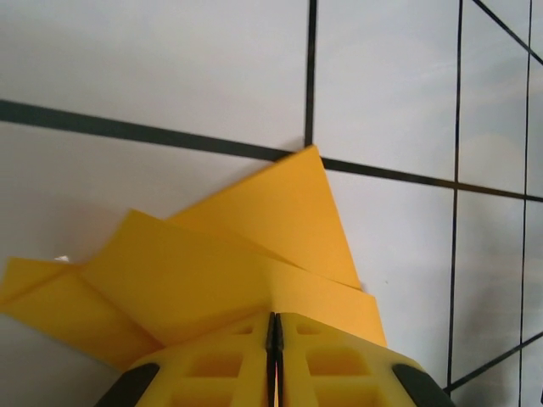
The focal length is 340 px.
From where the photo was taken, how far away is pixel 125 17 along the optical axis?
0.073 m

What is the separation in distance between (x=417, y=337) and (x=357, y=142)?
0.090m

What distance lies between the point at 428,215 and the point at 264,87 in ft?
0.321

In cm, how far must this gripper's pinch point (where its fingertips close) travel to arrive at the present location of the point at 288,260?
1.9

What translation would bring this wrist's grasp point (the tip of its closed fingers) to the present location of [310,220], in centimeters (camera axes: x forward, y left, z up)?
(1.0, -1.1, 2.9)

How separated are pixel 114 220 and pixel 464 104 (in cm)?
17.4

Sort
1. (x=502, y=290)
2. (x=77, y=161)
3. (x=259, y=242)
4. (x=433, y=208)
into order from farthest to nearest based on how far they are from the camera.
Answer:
(x=502, y=290)
(x=433, y=208)
(x=259, y=242)
(x=77, y=161)

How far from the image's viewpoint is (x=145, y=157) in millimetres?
76

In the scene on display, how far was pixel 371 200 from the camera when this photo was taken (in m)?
0.125

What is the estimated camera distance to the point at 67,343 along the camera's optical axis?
0.067 meters

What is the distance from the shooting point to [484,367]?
188 mm

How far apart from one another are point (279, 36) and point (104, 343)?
92 mm

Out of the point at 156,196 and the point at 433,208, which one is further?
the point at 433,208

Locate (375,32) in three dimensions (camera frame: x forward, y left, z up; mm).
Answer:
(126, -40, 65)

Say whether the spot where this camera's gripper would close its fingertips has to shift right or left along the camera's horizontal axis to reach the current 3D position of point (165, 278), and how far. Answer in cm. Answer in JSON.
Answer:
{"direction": "left", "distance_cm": 2.5}

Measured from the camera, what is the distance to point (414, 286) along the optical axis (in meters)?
0.143

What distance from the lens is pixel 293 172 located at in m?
0.100

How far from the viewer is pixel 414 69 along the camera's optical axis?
14.2 cm

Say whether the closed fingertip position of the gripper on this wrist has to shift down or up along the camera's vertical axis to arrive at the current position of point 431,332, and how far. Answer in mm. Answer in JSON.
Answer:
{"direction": "down", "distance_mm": 24}

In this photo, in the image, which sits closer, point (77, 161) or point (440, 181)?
point (77, 161)

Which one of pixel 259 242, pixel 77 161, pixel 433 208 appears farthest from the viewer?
pixel 433 208

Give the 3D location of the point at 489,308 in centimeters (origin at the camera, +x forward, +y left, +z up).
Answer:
(19.1, -12.6, -5.9)

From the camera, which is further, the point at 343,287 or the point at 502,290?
the point at 502,290

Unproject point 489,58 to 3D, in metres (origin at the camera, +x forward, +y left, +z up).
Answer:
(0.188, -0.124, 0.083)

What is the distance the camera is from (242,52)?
9.1 centimetres
